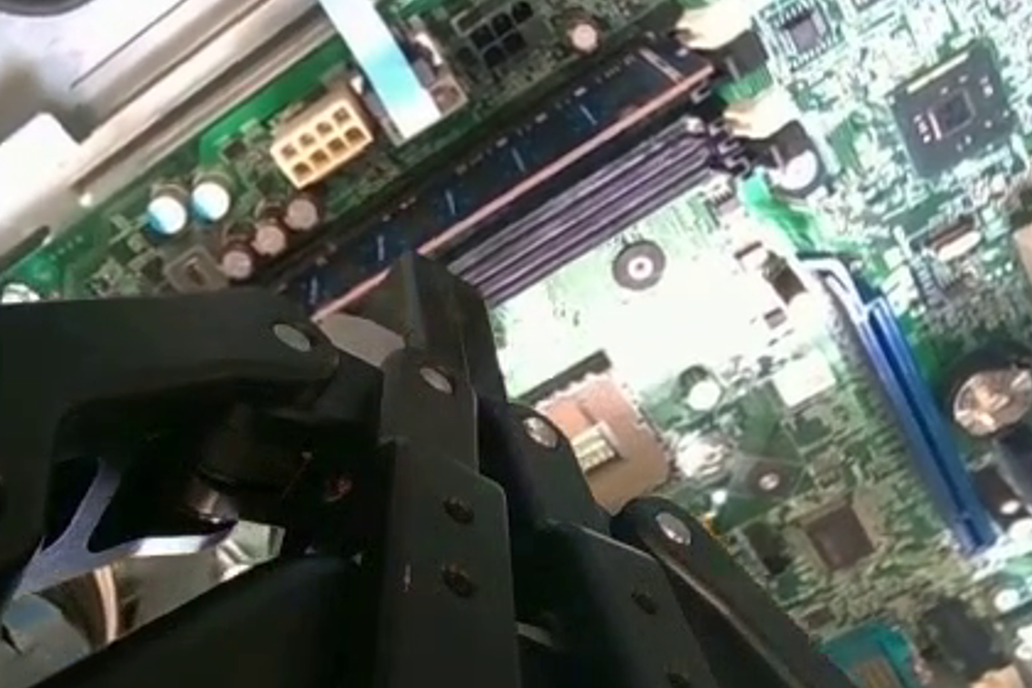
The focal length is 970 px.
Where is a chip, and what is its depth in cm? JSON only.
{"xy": [954, 111], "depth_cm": 20.3}
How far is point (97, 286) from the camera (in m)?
0.21
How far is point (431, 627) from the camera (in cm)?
7.4
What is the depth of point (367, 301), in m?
0.15
